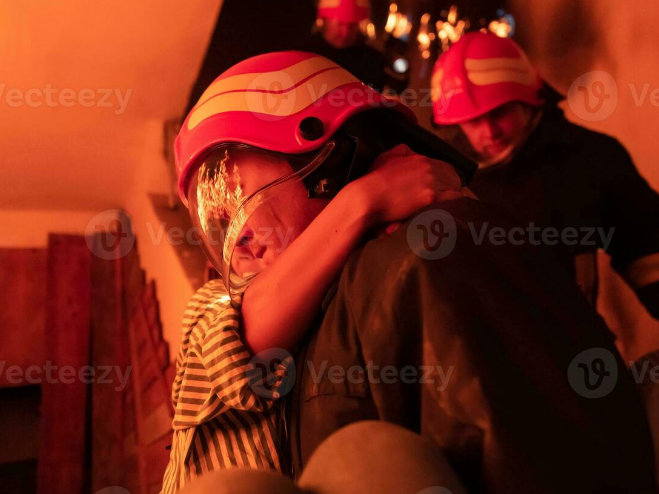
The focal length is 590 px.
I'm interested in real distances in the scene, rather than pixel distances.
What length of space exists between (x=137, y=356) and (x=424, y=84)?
1890mm

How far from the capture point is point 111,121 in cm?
275

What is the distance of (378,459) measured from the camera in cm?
53

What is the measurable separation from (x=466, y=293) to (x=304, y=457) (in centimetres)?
29

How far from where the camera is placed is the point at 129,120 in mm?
2780

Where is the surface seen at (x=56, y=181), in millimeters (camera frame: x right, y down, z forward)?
(-1438, -345, 3071)

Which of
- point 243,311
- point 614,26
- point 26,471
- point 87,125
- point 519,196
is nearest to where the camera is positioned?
point 243,311

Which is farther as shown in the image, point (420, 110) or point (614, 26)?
point (420, 110)

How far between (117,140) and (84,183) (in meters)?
0.44

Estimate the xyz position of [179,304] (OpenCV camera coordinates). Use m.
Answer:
(-0.60, 0.23, 2.33)

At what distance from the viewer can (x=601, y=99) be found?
2297mm

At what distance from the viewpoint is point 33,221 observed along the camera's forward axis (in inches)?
132

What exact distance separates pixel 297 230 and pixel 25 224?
117 inches

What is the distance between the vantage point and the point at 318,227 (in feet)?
2.61

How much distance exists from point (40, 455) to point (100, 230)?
1.26m

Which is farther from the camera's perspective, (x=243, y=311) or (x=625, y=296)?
(x=625, y=296)

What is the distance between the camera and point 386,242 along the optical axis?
28.6 inches

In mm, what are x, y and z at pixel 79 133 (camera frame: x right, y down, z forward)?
(-1179, -534, 2754)

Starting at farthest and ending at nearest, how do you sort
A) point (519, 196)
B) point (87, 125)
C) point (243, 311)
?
point (87, 125), point (519, 196), point (243, 311)

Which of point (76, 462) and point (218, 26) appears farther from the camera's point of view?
point (76, 462)

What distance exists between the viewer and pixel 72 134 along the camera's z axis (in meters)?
2.74

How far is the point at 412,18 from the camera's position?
9.60ft

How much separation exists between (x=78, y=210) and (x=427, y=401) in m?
3.23
